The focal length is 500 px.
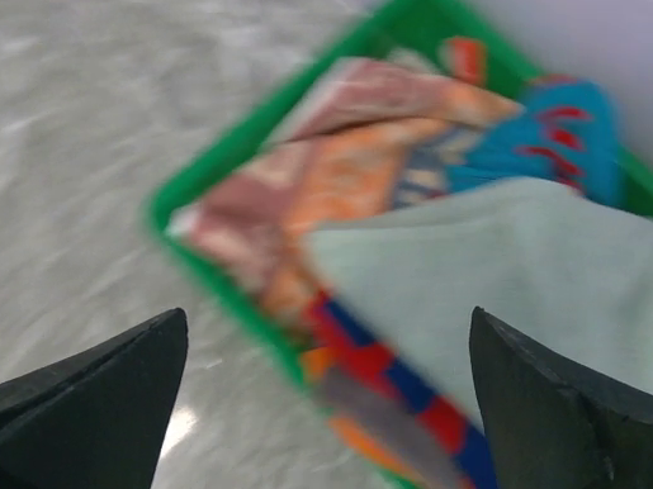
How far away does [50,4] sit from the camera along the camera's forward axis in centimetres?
39.7

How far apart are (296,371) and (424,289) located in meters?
0.088

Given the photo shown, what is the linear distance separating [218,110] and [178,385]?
0.903 ft

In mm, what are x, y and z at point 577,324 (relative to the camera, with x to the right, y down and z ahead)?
(117, 38, 227)

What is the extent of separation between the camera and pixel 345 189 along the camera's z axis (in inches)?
13.42

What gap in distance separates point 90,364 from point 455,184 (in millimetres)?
247

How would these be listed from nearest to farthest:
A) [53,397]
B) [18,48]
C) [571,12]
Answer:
1. [53,397]
2. [571,12]
3. [18,48]

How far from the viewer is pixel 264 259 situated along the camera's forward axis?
1.006ft

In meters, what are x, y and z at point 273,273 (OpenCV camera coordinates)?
(-0.033, 0.018, 0.309)

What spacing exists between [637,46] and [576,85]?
0.034 m

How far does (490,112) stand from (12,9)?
0.369 m

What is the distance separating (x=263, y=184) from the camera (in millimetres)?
326

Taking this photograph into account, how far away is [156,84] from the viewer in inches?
15.04

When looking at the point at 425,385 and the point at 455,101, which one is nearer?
the point at 425,385

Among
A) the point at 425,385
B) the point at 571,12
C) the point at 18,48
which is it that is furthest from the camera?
the point at 18,48

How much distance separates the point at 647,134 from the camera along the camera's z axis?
301mm

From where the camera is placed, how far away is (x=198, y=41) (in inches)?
15.37

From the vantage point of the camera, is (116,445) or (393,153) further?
(393,153)

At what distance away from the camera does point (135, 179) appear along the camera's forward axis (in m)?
0.365

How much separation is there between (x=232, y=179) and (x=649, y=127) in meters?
0.258

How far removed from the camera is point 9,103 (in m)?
0.378

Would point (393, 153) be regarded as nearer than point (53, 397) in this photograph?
No

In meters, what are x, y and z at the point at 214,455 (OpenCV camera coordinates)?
(-0.073, 0.138, 0.321)
